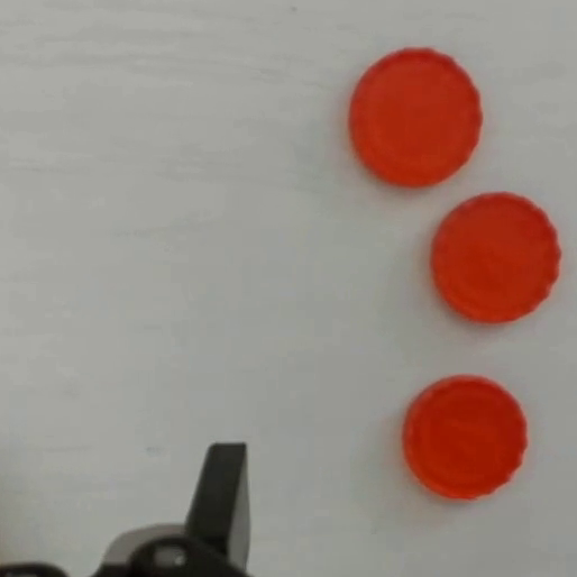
Can you tell me if the orange-red disc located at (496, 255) is narrow enough for a gripper that opens to 7 centimeters? (Y/N)
Answer:
Y.
The orange-red disc doesn't move. Which direction in the frame, up or down, does the red-orange token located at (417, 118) have to travel to reach it?
Answer:
Down.
Is the red-orange token less broad than 1.6 centimeters? (Y/N)
Answer:
N.
Does the orange-red disc have to shift right or left so it's in the horizontal middle of the photo?
Answer:
Left.
